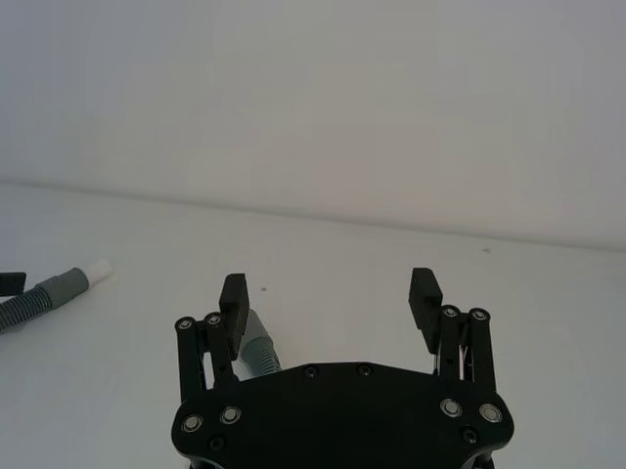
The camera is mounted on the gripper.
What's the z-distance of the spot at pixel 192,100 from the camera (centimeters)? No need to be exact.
44 centimeters
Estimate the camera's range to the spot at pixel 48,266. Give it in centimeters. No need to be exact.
41 centimeters
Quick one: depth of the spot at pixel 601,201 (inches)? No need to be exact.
15 inches
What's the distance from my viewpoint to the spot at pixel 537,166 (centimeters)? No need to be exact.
37 centimeters
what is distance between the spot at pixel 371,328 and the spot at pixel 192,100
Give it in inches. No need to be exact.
13 inches
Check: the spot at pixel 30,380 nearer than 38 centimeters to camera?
yes
